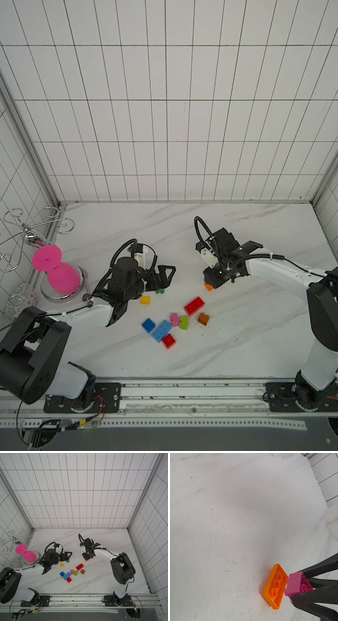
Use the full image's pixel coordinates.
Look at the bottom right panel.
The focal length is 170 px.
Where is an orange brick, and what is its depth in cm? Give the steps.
Pixel: (275, 586)
Edge pixels: (269, 605), (281, 567)
Apparent span = sqrt((281 - 269)**2 + (605 - 567)**2) = 40 px
True span ~ 6.5 cm
Depth = focal length * true span / apparent span = 170 * 6.5 / 40 = 27.6 cm
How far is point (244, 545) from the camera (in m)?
0.273
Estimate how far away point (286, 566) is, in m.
0.329
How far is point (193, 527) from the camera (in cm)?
22.2
